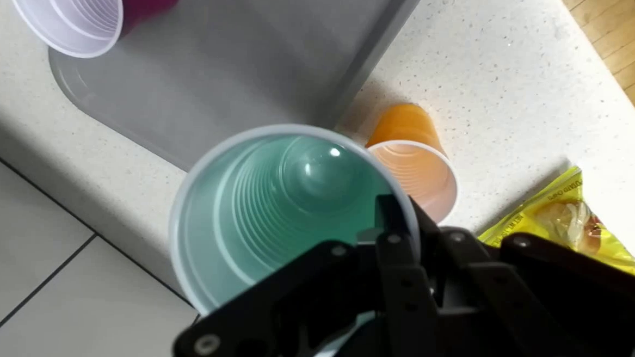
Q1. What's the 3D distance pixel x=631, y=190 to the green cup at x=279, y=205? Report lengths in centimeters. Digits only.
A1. 36.7

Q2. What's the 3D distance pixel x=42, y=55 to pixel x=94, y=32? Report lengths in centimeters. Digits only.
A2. 19.1

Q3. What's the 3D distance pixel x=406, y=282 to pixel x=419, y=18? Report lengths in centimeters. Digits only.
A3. 31.4

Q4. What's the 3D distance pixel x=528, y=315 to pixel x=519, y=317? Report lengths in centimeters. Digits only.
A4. 0.2

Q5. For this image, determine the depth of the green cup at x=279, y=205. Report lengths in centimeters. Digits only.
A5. 22.8

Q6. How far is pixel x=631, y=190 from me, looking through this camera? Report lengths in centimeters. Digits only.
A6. 38.7

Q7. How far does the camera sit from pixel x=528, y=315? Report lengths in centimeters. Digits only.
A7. 8.3

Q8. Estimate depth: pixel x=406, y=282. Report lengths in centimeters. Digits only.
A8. 9.7

